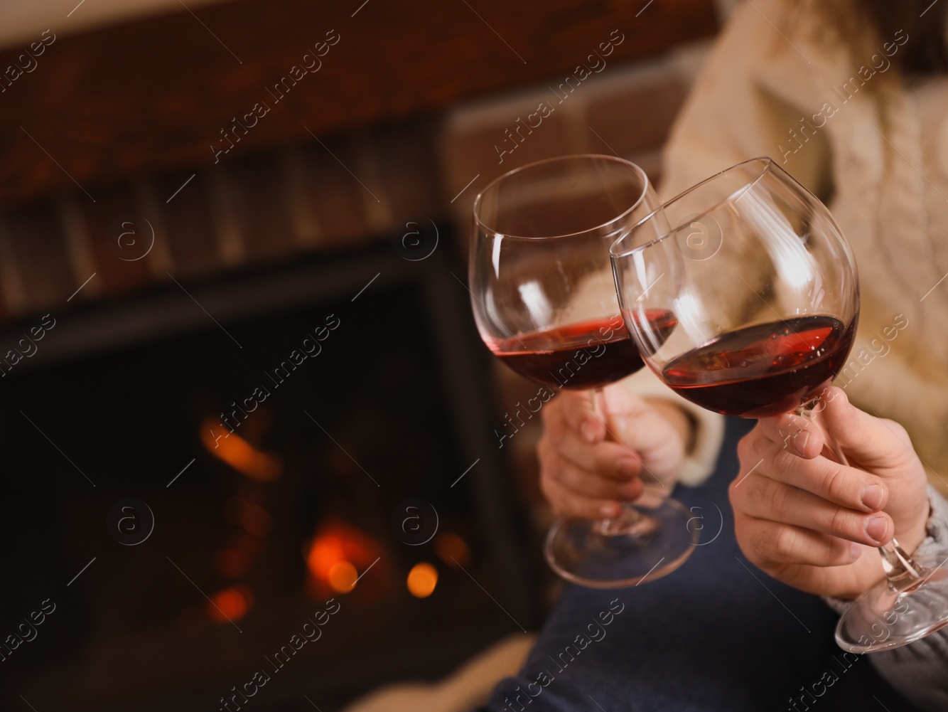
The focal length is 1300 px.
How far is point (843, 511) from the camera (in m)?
0.50
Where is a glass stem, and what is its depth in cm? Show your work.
Position in the image: (892, 551)
Edges: (806, 403), (912, 585)
Apparent size = √((912 - 806)² + (585 - 403)²) = 211 px
Actual size ≈ 8.8 cm
Distance = focal length · actual size / apparent size = 1300 · 8.8 / 211 = 54.2 cm
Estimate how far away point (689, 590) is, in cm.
66.3
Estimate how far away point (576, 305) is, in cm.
58.8
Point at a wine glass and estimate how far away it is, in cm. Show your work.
Position in the image: (775, 349)
Edges: (683, 193), (935, 629)
Apparent size = √((935 - 683)² + (629 - 193)²) = 504 px
Actual size ≈ 18.9 cm
Distance = focal length · actual size / apparent size = 1300 · 18.9 / 504 = 48.7 cm
